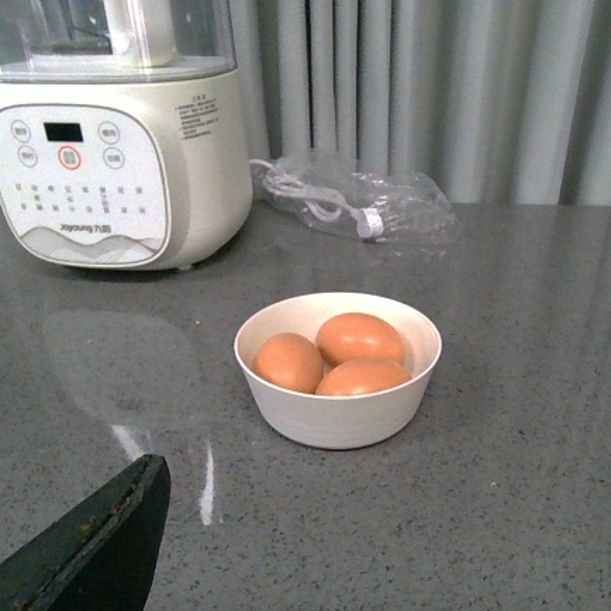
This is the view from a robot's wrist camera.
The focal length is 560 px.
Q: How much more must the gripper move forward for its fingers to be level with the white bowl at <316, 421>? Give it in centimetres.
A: about 15.5 cm
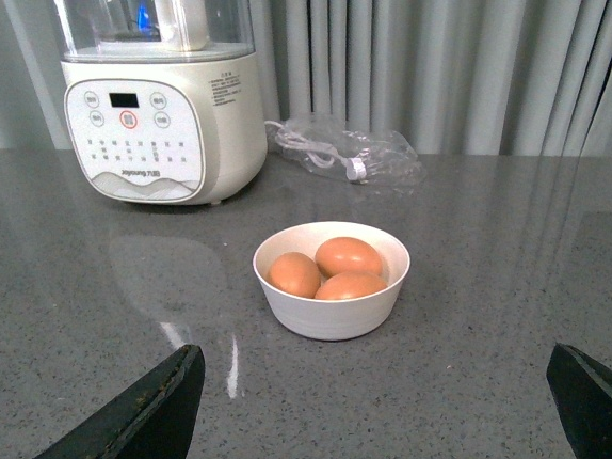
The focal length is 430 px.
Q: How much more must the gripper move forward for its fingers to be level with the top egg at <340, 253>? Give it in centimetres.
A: about 22.6 cm
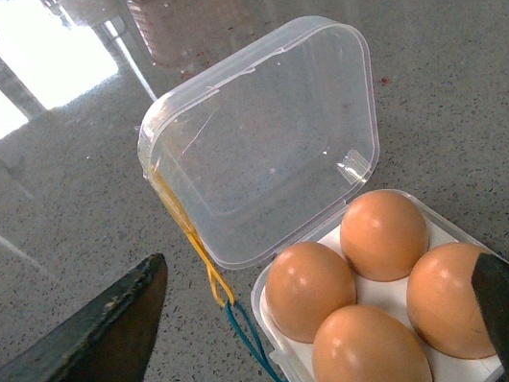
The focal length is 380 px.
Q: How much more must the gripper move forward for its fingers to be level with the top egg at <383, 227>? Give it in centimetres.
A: about 6.4 cm
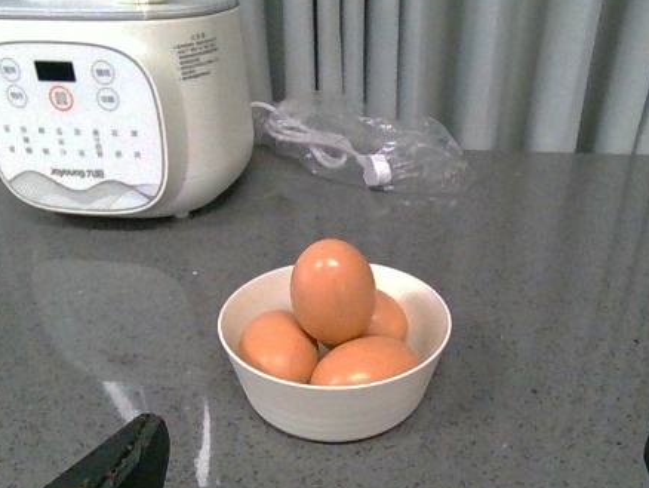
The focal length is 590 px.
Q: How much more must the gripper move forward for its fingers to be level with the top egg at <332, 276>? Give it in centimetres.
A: about 17.8 cm
